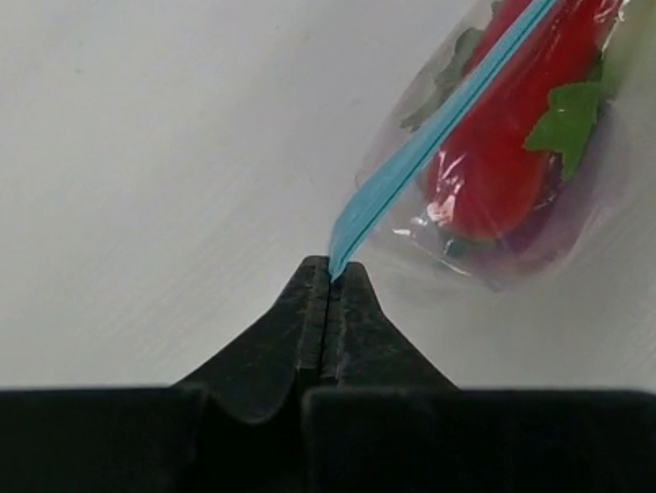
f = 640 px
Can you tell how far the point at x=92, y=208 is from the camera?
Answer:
30.2cm
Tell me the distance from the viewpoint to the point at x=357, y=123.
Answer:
28.3cm
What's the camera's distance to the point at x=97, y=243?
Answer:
30.0cm
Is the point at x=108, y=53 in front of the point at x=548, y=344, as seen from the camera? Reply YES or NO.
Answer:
NO
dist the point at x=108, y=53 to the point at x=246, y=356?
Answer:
25.9cm
